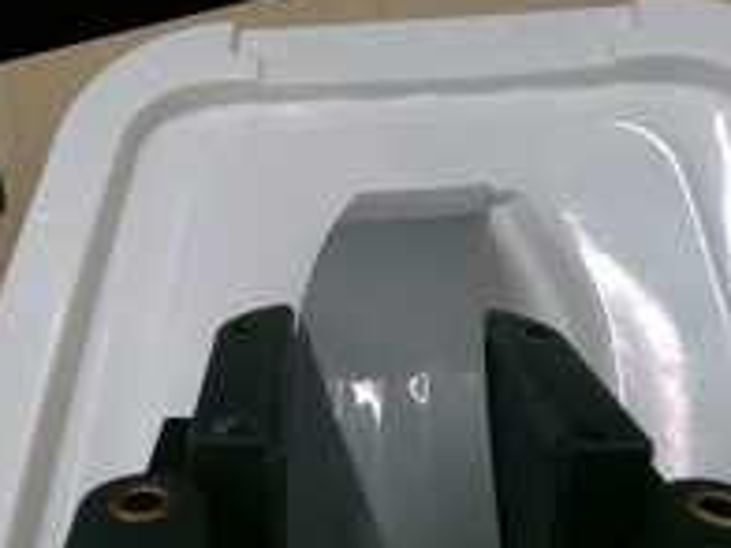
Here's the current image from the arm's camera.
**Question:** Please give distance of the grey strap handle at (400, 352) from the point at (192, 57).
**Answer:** 6.8 in

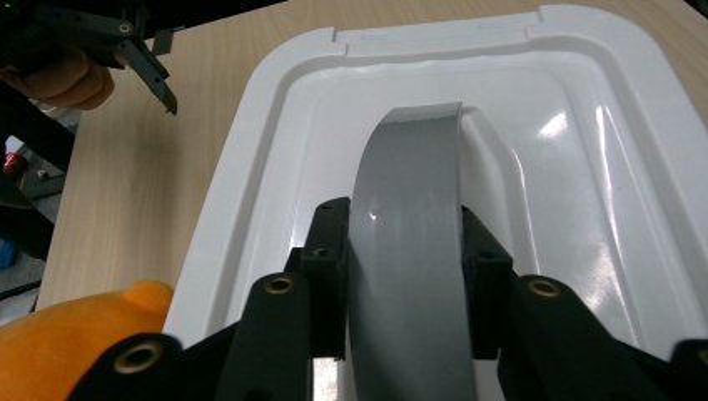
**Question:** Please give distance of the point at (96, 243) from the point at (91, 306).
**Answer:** 5.5 in

